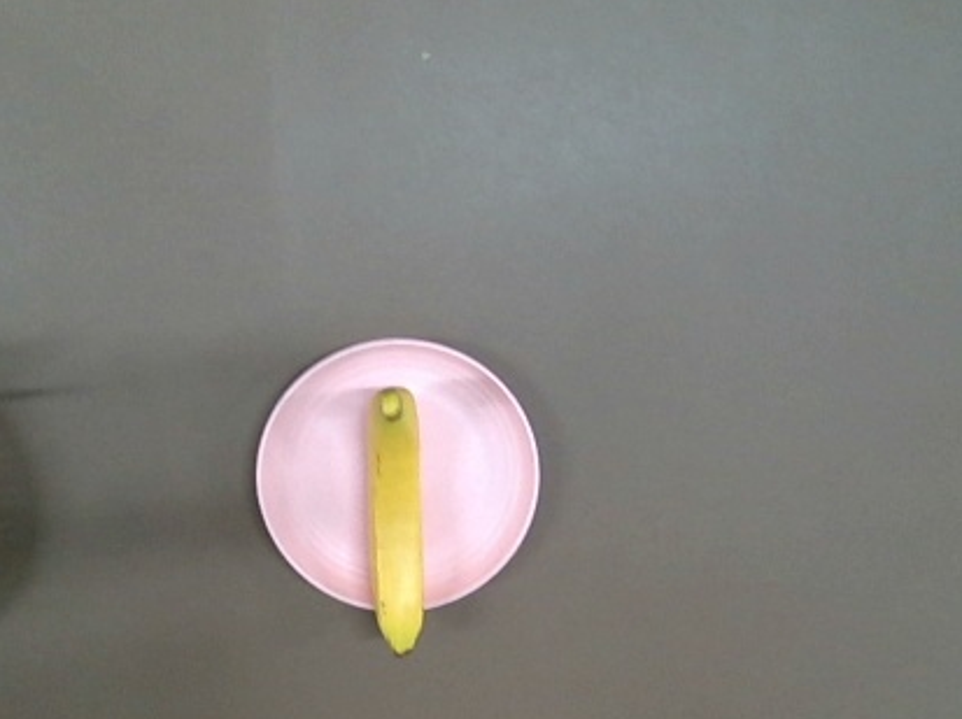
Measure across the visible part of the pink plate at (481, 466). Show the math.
Physical span ≈ 19.9 cm
Edges: (257, 473), (539, 473)
Span in the image = 539 - 257 = 282 px
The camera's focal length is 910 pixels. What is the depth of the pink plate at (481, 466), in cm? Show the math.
Depth = focal length * physical span / span in the image = 910 * 19.9 / 282 = 64.2 cm
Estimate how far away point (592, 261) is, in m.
0.63
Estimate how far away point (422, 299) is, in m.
0.63
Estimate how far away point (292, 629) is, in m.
0.68
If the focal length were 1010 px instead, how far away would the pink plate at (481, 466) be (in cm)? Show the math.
Depth = focal length * physical span / span in the image = 1010 * 19.9 / 282 = 71.3 cm
